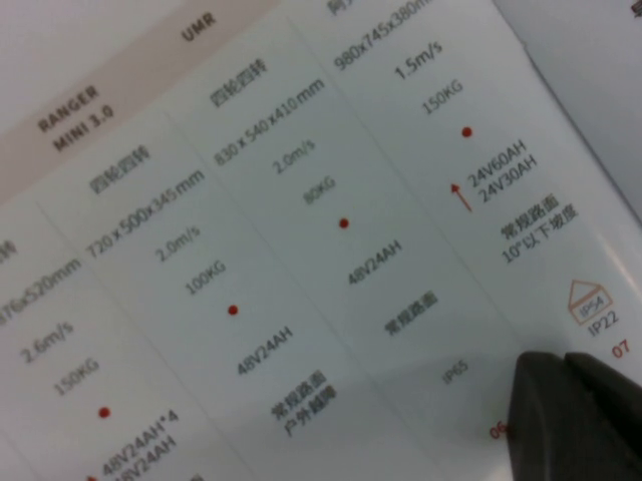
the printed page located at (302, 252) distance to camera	0.111 metres
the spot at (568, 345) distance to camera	0.119 metres
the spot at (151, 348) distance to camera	0.108 metres
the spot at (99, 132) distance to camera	0.107 metres
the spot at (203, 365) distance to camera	0.109 metres
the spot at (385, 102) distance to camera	0.114 metres
